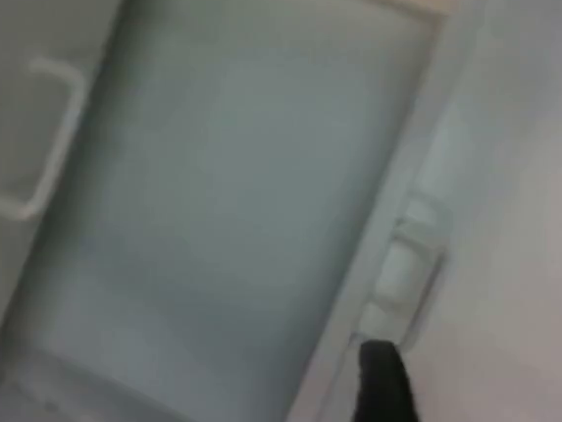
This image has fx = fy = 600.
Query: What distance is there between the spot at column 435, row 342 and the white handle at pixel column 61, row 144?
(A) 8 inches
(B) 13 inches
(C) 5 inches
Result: A
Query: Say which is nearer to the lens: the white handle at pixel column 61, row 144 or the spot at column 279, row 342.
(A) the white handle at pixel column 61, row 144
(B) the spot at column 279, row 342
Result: A
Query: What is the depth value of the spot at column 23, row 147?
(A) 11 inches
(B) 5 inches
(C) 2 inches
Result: A
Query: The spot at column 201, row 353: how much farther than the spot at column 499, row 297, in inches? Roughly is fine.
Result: 2 inches
